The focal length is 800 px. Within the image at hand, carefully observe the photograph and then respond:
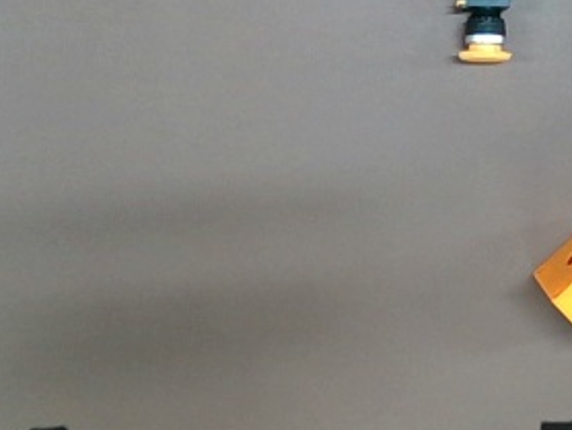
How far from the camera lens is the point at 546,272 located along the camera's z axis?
587 millimetres

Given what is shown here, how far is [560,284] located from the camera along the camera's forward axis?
1.803 ft

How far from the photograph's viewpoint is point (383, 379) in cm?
64.1

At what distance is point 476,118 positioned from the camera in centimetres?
59.0

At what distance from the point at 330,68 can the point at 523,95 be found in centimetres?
14.7

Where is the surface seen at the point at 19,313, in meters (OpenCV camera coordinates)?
(-0.211, 0.077, 0.666)

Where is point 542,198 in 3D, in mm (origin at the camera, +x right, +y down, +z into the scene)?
(196, -13, 596)

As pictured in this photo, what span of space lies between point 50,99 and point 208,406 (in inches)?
10.75

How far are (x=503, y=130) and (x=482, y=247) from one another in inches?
3.63

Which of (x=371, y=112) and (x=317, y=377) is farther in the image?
(x=317, y=377)

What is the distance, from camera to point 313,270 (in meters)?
0.63

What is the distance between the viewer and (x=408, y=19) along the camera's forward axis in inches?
22.88

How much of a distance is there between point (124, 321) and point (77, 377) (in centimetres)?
6.2

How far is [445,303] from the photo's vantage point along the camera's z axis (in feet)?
2.04

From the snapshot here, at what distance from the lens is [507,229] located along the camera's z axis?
1.981 ft

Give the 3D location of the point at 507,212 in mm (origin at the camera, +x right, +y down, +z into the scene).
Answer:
(170, -2, 601)

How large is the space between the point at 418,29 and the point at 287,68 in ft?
0.34

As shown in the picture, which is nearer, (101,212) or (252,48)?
(252,48)

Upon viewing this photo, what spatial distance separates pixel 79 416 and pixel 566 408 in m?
0.39

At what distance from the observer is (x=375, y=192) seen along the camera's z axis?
611 mm
